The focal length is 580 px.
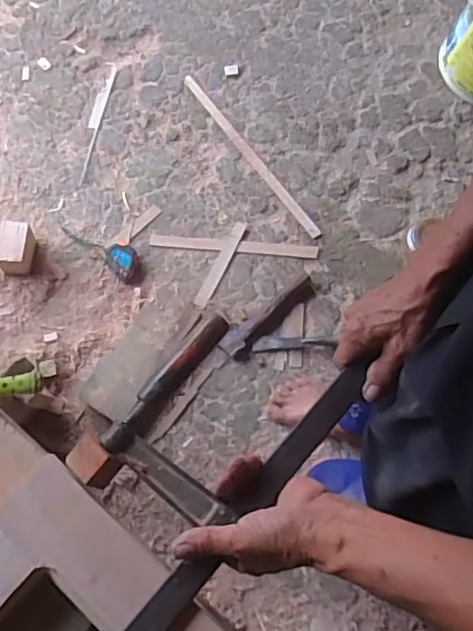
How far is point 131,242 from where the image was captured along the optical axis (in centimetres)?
139.4

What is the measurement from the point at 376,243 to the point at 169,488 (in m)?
1.044

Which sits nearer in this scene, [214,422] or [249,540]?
[249,540]

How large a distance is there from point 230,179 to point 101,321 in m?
0.476

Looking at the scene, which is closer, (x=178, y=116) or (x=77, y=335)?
(x=77, y=335)

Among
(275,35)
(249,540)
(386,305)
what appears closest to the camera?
(249,540)

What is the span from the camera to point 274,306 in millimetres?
1362

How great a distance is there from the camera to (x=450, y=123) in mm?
1546

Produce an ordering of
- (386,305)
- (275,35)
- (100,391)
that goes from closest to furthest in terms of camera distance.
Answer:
(386,305) → (100,391) → (275,35)

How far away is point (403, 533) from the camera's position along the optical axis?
0.470 m

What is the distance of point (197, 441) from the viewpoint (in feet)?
4.287

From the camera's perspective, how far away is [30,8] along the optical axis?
4.925 feet

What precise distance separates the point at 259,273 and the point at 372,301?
848 millimetres

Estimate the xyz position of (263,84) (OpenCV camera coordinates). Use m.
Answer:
(0.074, -0.618, 1.521)

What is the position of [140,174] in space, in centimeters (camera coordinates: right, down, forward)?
(-24.1, -35.5, 143.9)

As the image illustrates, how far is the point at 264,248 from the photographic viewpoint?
1.423 m

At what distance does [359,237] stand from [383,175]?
0.622 feet

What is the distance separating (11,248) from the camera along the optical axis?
124.2 centimetres

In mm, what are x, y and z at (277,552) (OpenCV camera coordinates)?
(33, 189, 491)

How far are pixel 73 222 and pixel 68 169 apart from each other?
144 millimetres

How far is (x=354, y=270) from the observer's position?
1420 millimetres

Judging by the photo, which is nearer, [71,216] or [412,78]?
[71,216]

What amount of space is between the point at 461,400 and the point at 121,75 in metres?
1.381
